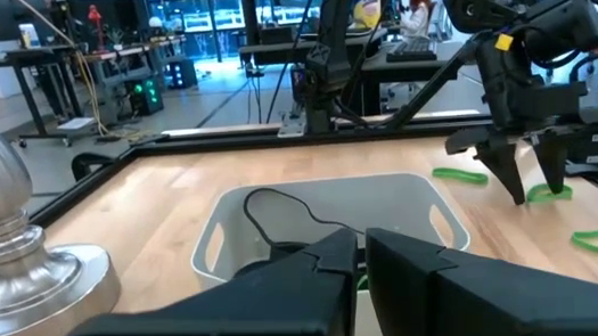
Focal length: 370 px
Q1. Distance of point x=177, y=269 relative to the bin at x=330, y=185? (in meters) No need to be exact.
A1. Approximately 0.2 m.

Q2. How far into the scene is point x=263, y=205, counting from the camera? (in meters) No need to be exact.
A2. About 0.4 m from the camera.

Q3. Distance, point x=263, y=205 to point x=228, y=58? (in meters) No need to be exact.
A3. Straight line: 4.2 m.

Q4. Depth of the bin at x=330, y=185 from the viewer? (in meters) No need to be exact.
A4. Looks like 0.4 m.

